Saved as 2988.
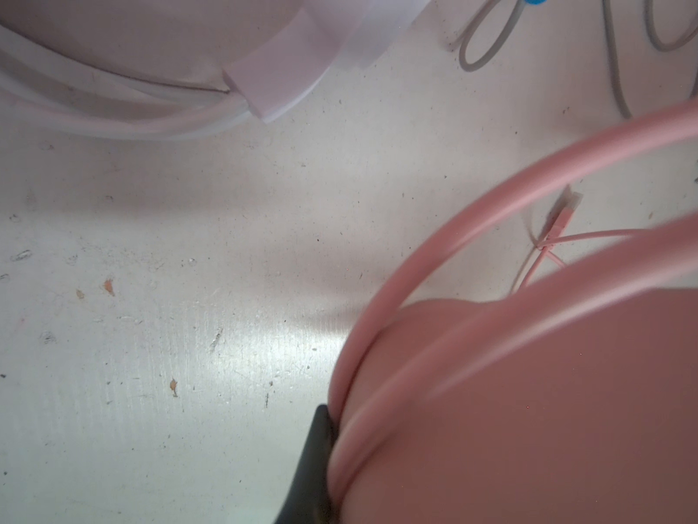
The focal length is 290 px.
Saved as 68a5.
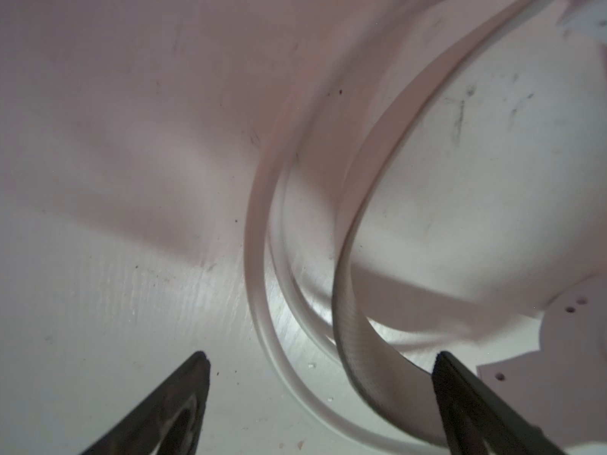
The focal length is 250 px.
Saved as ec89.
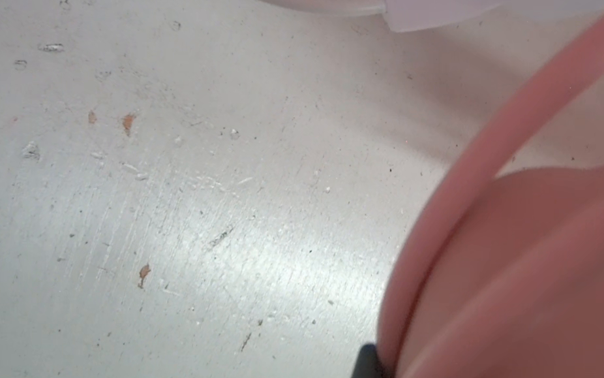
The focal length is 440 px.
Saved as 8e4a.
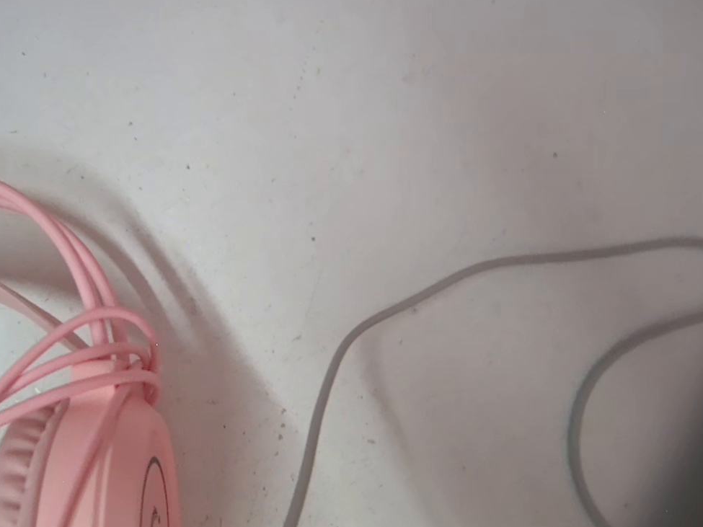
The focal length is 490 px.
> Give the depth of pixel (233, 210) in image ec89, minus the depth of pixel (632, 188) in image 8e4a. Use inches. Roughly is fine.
-4 inches.
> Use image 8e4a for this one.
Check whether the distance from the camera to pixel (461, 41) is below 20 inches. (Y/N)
Y.
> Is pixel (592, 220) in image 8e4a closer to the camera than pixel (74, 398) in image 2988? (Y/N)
N.
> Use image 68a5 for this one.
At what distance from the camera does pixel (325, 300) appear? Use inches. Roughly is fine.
5 inches.
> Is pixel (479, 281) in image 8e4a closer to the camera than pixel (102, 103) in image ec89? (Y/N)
N.
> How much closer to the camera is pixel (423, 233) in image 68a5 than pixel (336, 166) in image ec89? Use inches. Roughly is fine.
3 inches.
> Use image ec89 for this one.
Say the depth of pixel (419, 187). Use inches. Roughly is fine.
8 inches.
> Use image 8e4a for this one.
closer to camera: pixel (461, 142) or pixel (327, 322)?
Pixel (327, 322).
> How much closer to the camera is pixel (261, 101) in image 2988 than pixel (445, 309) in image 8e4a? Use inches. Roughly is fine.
6 inches.
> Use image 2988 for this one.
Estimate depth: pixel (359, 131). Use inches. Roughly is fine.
7 inches.
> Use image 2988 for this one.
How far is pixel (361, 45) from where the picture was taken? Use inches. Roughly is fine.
4 inches.
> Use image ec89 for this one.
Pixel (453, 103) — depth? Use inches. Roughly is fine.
8 inches.
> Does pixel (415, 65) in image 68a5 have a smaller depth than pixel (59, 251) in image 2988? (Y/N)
Y.
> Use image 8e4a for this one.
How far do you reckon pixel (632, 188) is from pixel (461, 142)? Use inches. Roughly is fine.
3 inches.
